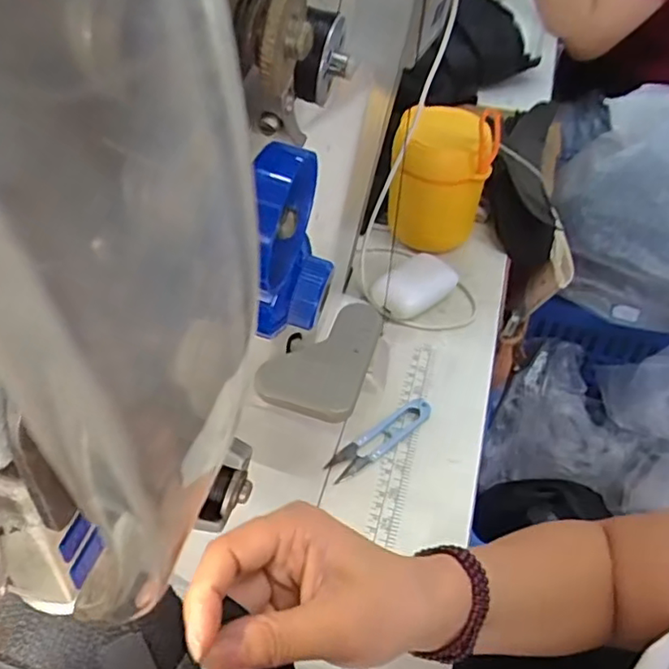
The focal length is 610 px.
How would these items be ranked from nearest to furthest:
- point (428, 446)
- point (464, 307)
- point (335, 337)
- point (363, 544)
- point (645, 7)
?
point (363, 544) → point (335, 337) → point (428, 446) → point (464, 307) → point (645, 7)

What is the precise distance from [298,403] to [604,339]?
24.42 inches

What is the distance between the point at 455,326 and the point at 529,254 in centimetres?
14.8

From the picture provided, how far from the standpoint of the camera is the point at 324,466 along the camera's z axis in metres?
0.474

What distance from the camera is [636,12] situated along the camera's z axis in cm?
95.2

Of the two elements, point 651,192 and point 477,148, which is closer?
point 477,148

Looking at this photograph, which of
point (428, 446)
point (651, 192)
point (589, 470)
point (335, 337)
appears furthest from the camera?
point (589, 470)

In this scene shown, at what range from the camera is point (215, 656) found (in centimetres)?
22.2

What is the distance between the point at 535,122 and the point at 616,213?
14.3 cm

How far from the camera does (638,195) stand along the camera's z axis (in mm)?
677

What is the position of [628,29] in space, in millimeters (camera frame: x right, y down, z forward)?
(473, -490, 977)

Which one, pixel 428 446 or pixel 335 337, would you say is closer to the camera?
pixel 335 337

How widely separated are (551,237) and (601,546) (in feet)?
1.156

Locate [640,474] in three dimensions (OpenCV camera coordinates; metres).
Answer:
(0.376, 0.172, 0.749)

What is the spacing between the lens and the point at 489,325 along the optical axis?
585 millimetres

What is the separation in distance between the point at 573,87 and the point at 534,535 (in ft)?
3.061

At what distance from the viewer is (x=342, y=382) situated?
419 millimetres

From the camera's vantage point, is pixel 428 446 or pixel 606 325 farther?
pixel 606 325

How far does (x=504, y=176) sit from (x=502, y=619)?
47.4 centimetres

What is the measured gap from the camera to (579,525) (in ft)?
1.294

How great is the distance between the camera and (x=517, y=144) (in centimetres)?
69.2

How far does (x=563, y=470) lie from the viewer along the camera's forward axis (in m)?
0.821

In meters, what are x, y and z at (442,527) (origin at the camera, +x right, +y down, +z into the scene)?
(0.079, 0.141, 0.445)
